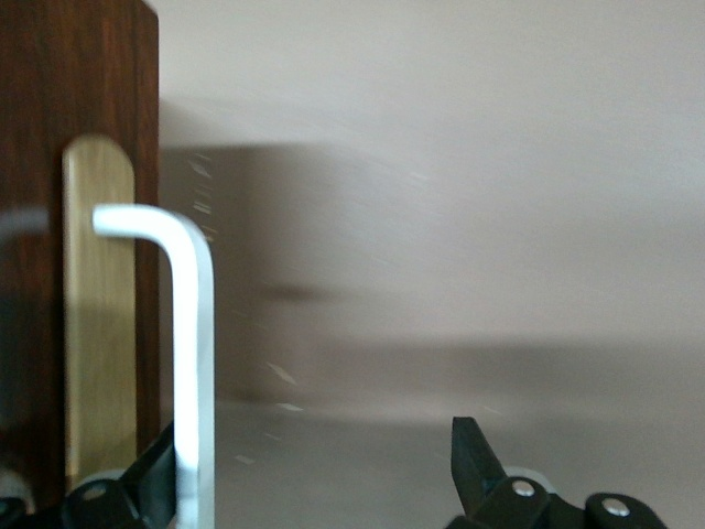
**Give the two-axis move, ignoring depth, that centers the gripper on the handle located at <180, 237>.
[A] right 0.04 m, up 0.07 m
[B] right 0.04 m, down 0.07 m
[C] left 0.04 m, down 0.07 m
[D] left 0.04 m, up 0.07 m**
[D] left 0.04 m, up 0.07 m

